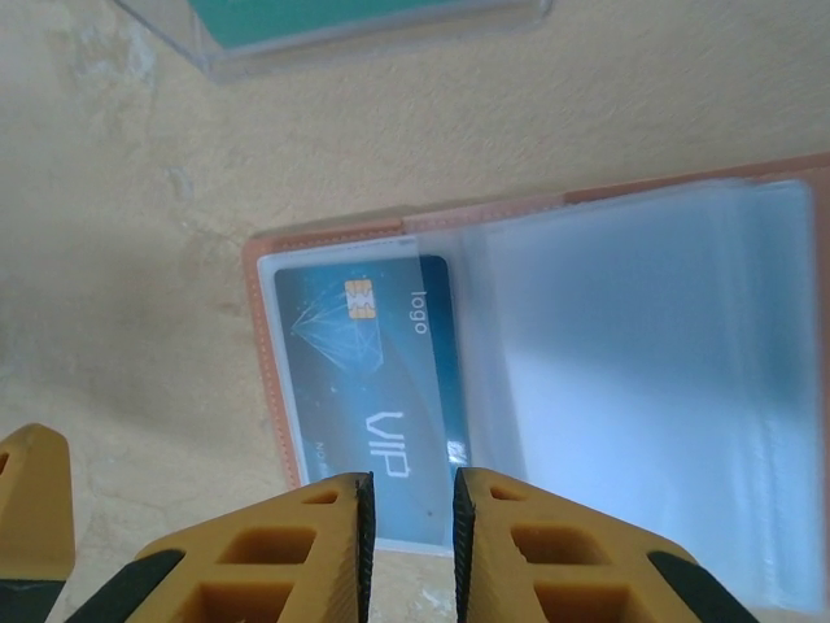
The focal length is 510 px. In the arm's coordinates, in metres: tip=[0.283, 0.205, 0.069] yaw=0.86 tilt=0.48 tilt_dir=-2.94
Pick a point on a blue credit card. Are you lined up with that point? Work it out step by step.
Blue credit card: at (367, 325)
Where the gripper would land: (486, 401)
Gap right in the picture: about -0.036 m
Gap up in the picture: about 0.018 m
Picture right, in the arm's axes = (cos(yaw), sin(yaw)) = (cos(0.86), sin(0.86)) = (0.652, 0.758)
Picture up, in the arm's axes = (-sin(yaw), cos(yaw)) = (-0.758, 0.652)
Move = gap right * picture right + gap up * picture up = -0.036 * (0.652, 0.758) + 0.018 * (-0.758, 0.652) = (-0.037, -0.016) m
Target = tip + move = (0.283, 0.205) + (-0.037, -0.016) = (0.246, 0.189) m
Length of the move = sqrt((-0.037)^2 + (-0.016)^2) = 0.040 m
Lined up (within 0.02 m)? 0.040 >= 0.02, so no
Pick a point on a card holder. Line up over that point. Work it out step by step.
Card holder: at (641, 347)
Where the gripper would land: (486, 401)
Gap right in the picture: about 0.037 m
Gap up in the picture: about 0.019 m
Picture right, in the arm's axes = (cos(yaw), sin(yaw)) = (cos(0.86), sin(0.86)) = (0.652, 0.758)
Picture up, in the arm's axes = (-sin(yaw), cos(yaw)) = (-0.758, 0.652)
Move = gap right * picture right + gap up * picture up = 0.037 * (0.652, 0.758) + 0.019 * (-0.758, 0.652) = (0.010, 0.040) m
Target = tip + move = (0.283, 0.205) + (0.010, 0.040) = (0.293, 0.245) m
Length of the move = sqrt(0.010^2 + 0.040^2) = 0.041 m
Lined up before the move (within 0.02 m)? 0.041 >= 0.02, so no
